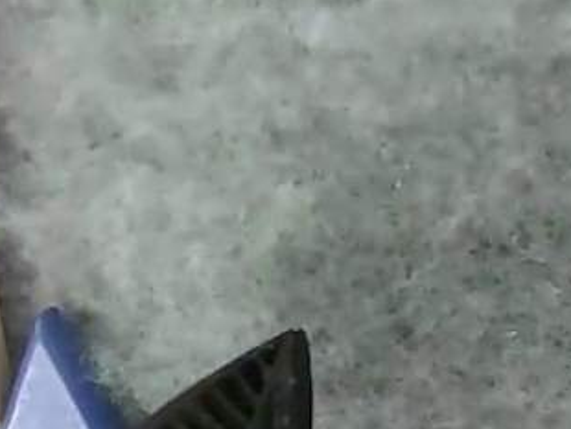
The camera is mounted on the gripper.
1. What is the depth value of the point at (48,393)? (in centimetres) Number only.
13
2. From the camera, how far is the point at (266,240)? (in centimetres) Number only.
13
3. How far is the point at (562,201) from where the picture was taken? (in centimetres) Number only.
13
